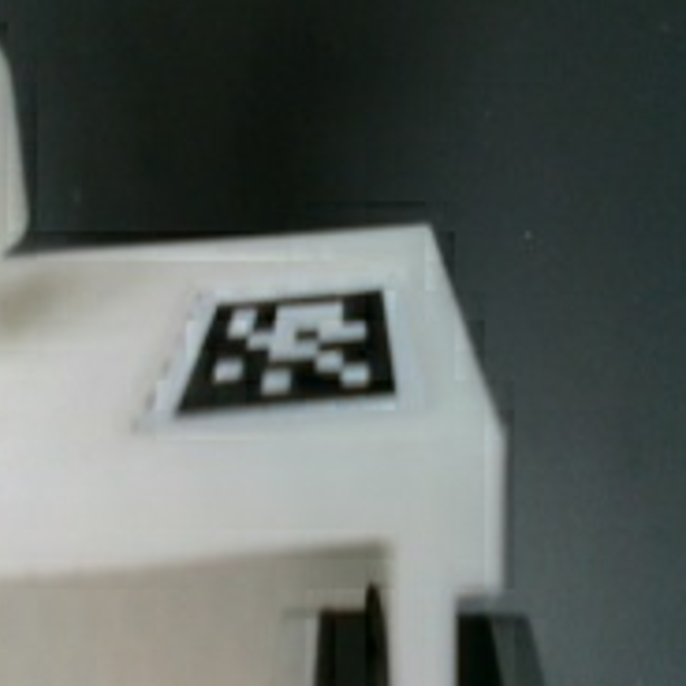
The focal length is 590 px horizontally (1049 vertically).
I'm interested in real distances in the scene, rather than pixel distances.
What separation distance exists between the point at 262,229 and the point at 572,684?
0.355ft

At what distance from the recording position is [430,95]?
130mm

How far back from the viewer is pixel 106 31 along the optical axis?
0.129 m

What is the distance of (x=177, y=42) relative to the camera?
0.130 m

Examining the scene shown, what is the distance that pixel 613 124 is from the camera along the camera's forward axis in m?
0.131

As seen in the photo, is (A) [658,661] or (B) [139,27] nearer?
(B) [139,27]

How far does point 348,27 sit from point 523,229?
0.048m

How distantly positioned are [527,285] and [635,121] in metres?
0.031

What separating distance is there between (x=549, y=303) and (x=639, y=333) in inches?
0.89

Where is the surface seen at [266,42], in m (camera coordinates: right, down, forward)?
(-0.017, -0.037, 0.129)

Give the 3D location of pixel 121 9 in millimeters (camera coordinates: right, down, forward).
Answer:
(-47, -40, 129)

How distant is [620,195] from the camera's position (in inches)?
5.27

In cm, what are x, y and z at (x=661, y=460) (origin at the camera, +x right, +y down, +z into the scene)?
(8.1, 1.7, 14.6)

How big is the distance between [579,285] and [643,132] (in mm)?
23

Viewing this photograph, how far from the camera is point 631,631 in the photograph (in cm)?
15.6

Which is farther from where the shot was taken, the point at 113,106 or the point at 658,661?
the point at 658,661

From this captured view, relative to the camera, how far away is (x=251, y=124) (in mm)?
133

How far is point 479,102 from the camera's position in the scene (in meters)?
0.131

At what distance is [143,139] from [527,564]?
111 millimetres

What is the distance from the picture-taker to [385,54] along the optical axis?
12.9cm
